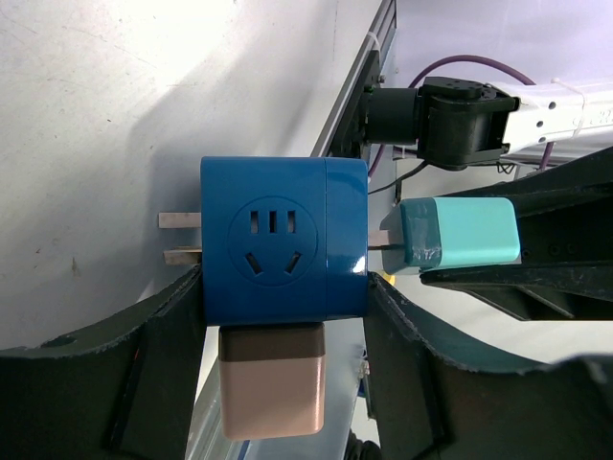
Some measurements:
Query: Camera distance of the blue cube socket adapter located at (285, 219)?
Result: Around 129 mm.
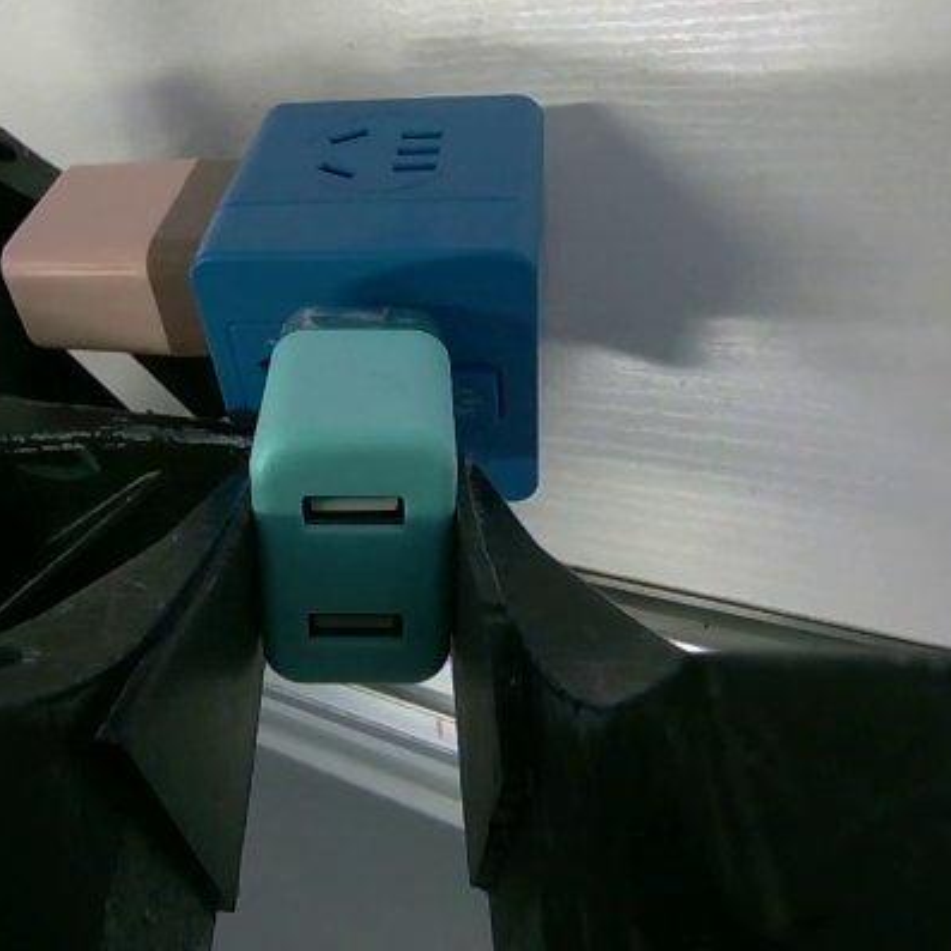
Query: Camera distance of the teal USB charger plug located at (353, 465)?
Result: Around 121 mm.
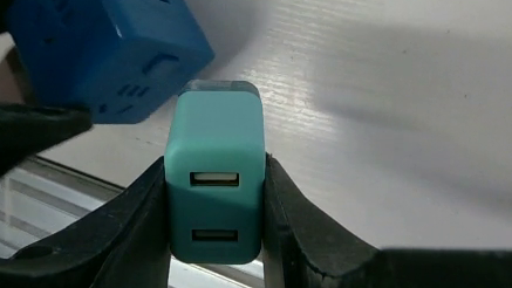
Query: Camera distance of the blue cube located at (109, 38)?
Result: Around 171 mm.
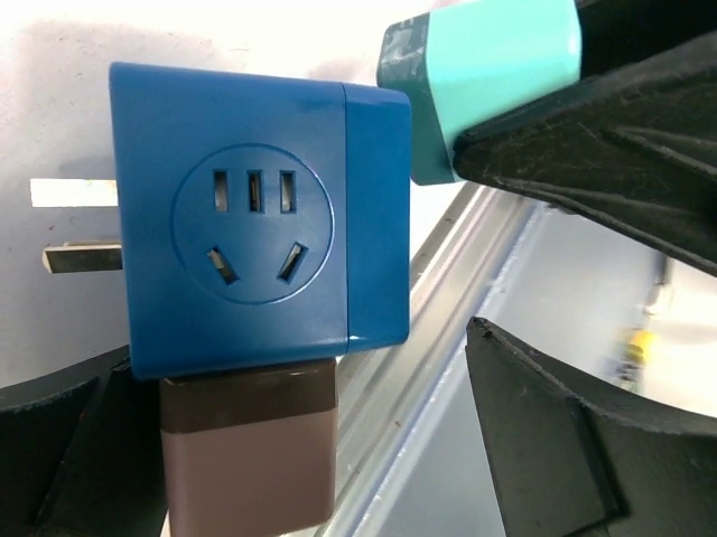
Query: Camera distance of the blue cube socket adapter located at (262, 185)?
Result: Around 84 mm.
